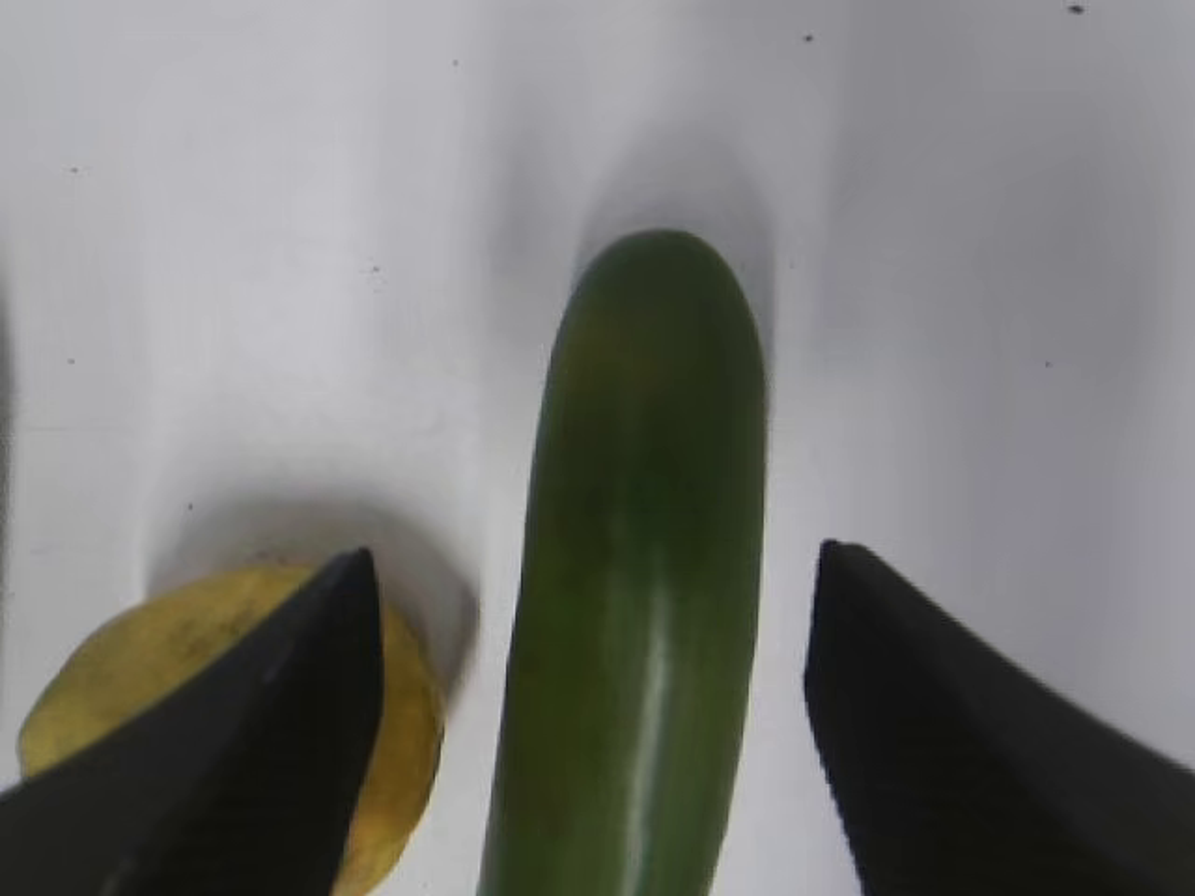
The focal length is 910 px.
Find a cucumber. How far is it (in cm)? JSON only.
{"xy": [632, 643], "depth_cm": 14.8}
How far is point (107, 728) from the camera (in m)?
0.145
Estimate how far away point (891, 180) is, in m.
0.168
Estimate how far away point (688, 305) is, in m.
0.147
